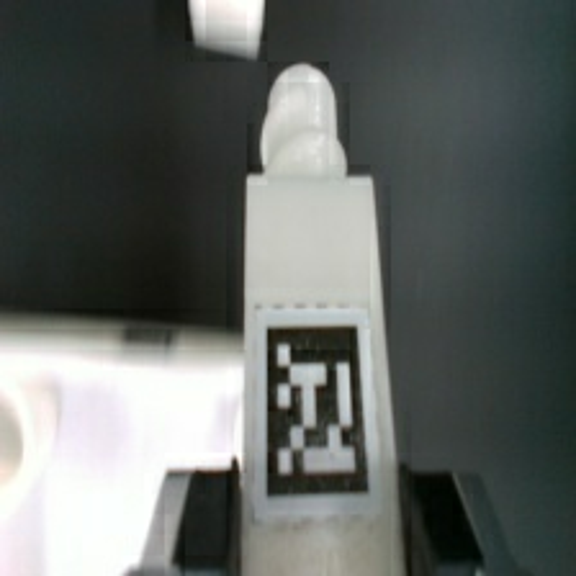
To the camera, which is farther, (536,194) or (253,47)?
(536,194)

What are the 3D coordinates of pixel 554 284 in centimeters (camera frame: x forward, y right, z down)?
(23.0, 14.8, 0.0)

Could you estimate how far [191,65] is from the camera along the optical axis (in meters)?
0.193

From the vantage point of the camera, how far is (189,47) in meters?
0.192

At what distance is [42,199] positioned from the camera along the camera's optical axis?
0.186 meters

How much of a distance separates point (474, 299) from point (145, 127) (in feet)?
0.582

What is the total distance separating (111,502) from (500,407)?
0.207 m

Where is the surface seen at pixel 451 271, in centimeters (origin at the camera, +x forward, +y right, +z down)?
(21.9, 8.6, -0.4)

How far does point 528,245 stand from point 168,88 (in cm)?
19.6

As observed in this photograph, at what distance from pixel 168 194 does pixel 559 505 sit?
0.789 ft

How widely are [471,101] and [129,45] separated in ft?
0.567

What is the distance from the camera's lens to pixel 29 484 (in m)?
0.188

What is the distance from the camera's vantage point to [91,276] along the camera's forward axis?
19.0 cm

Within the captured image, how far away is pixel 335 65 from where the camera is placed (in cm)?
20.4

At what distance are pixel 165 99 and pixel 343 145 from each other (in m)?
0.087

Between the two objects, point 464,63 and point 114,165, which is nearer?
point 114,165

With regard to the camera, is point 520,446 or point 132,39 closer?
point 132,39

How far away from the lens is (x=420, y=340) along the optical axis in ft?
0.717

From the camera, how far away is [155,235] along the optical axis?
19.4 centimetres

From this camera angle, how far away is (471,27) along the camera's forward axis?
0.215m

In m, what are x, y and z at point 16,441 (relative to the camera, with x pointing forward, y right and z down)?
(0.181, -0.123, 0.040)
